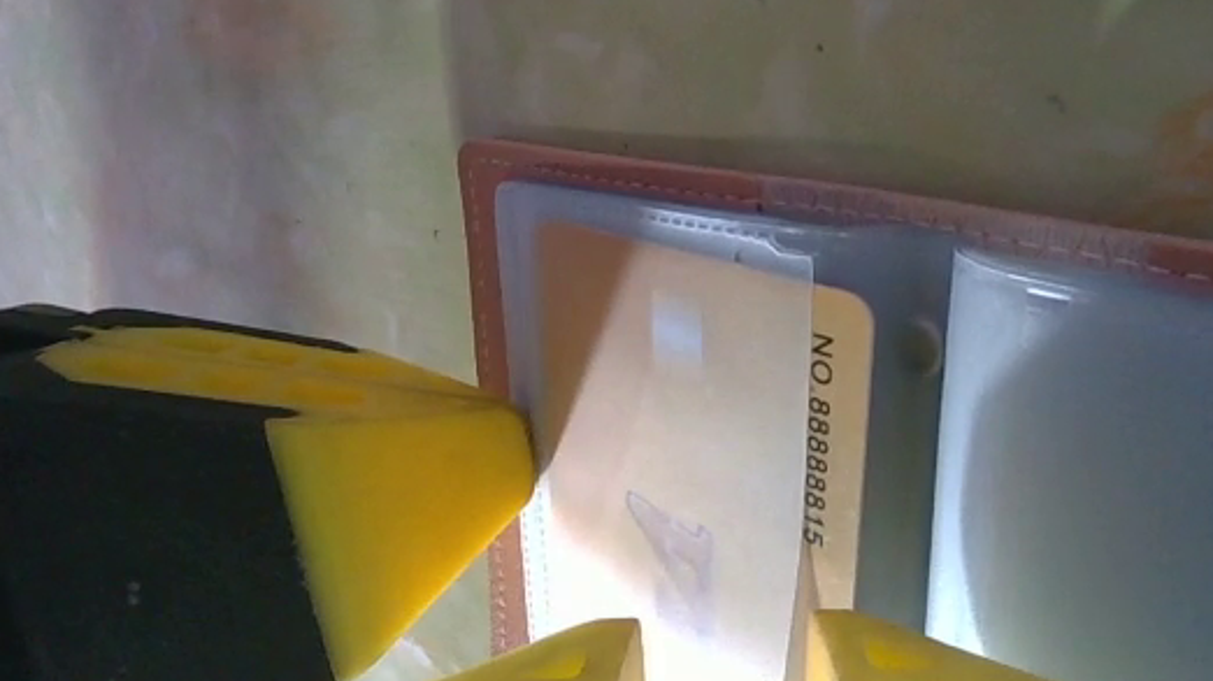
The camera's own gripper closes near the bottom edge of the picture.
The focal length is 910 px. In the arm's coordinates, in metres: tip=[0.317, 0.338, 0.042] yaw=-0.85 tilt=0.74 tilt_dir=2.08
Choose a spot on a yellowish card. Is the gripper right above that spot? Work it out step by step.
Yellowish card: pixel (679, 442)
Going straight down, the gripper lands at: (816, 589)
Gap right in the picture ≈ -0.021 m
Gap up in the picture ≈ 0.013 m
Picture right, in the arm's axes = (cos(yaw), sin(yaw)) = (cos(-0.85), sin(-0.85)) = (0.660, -0.751)
Picture up, in the arm's axes = (-sin(yaw), cos(yaw)) = (0.751, 0.660)
Move = gap right × picture right + gap up × picture up = -0.021 × (0.660, -0.751) + 0.013 × (0.751, 0.660) = (-0.004, 0.024) m
Goal = tip + move = (0.317, 0.338) + (-0.004, 0.024) = (0.313, 0.362) m
Length of the move = √((-0.004)² + 0.024²) = 0.024 m
Lined up (within 0.02 m)? 0.024 ≥ 0.02, so no
